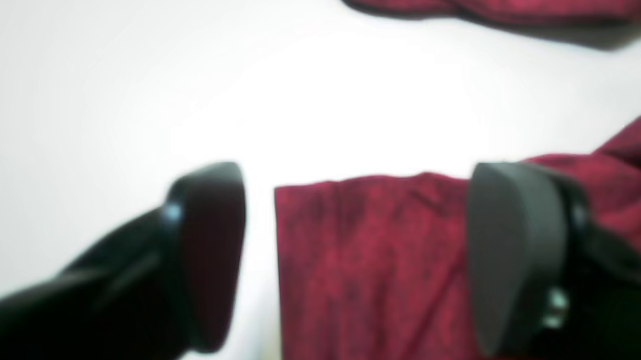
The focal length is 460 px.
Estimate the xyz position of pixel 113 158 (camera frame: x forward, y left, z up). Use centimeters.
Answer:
(18.2, 7.7, 0.7)

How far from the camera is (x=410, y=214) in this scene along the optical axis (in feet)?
0.502

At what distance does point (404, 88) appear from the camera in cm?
17.9

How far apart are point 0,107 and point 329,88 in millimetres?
133

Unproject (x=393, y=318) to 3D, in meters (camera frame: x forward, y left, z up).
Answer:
(0.139, -0.023, -0.043)

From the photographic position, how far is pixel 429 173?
0.158 meters

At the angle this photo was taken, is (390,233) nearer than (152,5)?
Yes

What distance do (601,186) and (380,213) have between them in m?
0.071

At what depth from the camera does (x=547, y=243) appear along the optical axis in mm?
74

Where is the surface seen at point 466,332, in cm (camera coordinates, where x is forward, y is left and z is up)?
(13.3, -4.4, -4.6)

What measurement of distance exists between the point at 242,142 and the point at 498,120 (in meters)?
0.095

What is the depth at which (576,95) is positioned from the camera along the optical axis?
166mm

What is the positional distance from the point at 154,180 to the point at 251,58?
62 millimetres

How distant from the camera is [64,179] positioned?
18.2 cm

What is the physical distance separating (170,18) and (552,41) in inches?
6.19

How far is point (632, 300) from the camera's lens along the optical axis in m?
0.065

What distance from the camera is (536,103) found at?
0.167 metres

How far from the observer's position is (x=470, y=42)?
0.183 meters

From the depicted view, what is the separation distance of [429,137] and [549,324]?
0.320 ft
